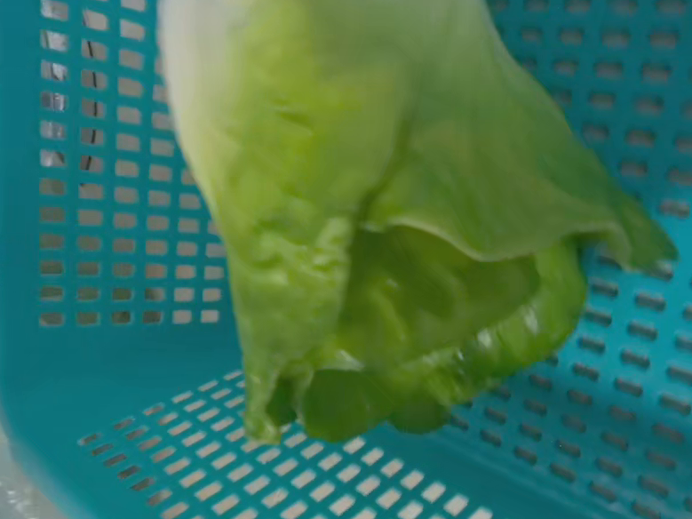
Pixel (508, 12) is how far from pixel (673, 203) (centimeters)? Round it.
8 centimeters or so.
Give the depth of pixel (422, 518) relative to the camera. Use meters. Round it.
It's roughly 0.20 meters from the lens.
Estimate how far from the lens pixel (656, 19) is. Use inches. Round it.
It's 7 inches away.
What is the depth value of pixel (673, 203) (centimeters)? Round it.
That's 17 centimeters.
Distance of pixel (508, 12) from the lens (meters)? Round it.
About 0.21 meters from the camera.
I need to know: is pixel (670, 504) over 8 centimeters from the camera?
yes
